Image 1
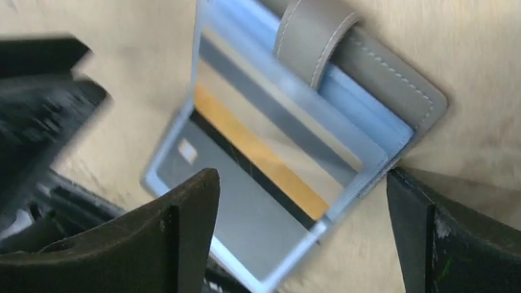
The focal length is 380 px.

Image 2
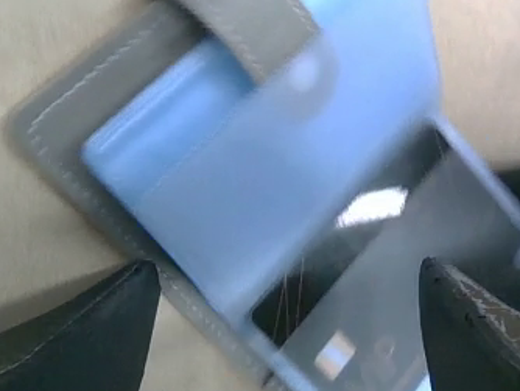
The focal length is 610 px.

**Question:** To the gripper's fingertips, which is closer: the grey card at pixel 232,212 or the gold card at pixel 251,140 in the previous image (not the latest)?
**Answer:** gold card

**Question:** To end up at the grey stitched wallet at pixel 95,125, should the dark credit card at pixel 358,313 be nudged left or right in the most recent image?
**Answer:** left

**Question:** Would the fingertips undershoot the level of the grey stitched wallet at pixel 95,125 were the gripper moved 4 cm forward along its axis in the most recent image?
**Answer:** No.

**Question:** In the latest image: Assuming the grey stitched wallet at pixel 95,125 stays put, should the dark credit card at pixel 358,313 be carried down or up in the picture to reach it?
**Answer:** up

